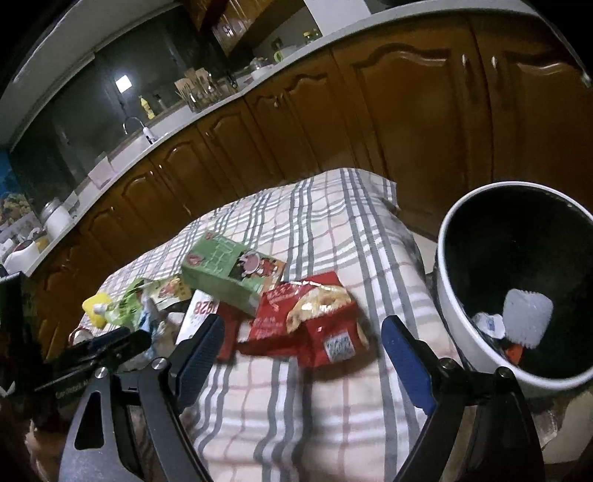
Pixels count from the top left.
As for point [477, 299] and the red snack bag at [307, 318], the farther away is point [477, 299].
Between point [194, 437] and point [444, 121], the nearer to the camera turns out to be point [194, 437].
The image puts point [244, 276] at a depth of 19.1 cm.
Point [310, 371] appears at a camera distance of 14.8 cm.
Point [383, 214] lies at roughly 23.2 cm from the camera.
